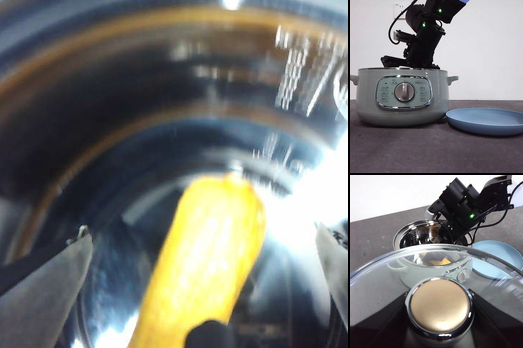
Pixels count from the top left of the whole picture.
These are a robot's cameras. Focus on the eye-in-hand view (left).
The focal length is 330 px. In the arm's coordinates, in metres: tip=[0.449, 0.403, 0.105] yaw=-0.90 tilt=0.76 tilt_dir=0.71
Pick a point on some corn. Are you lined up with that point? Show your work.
Corn: pixel (212, 254)
Where the gripper would land if it went straight down: (206, 236)
Offset right in the picture: about 0.002 m
Offset up in the picture: about -0.008 m
Picture right, in the arm's axes = (cos(yaw), sin(yaw)) = (cos(-0.90), sin(-0.90)) = (0.622, -0.783)
Picture up, in the arm's axes = (-sin(yaw), cos(yaw)) = (0.783, 0.622)
Move = offset right * picture right + offset up * picture up = 0.002 * (0.622, -0.783) + (-0.008) * (0.783, 0.622) = (-0.005, -0.007) m
Goal = tip + move = (0.449, 0.403) + (-0.005, -0.007) = (0.444, 0.396) m
Distance to move = sqrt((-0.005)^2 + (-0.007)^2) = 0.009 m
Lined up (within 0.02 m)? 0.009 < 0.02, so yes
